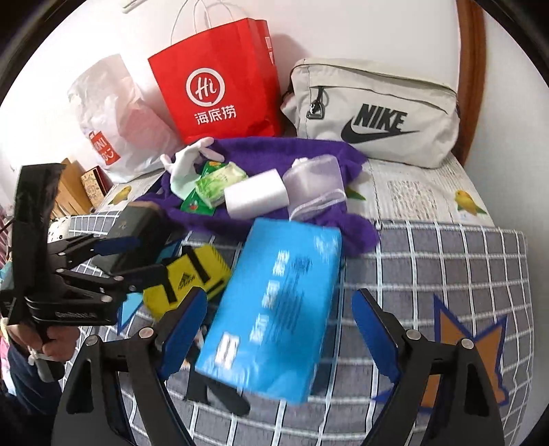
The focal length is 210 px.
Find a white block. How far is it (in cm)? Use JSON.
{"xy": [256, 197], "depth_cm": 26.7}
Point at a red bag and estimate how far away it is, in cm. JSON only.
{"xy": [216, 79], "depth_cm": 30.0}
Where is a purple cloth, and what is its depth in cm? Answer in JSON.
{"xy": [275, 151], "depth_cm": 37.4}
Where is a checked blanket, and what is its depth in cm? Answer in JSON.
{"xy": [446, 274], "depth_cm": 18.7}
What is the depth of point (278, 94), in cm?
39.0
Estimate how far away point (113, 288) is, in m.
0.11
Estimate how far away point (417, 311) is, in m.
0.18
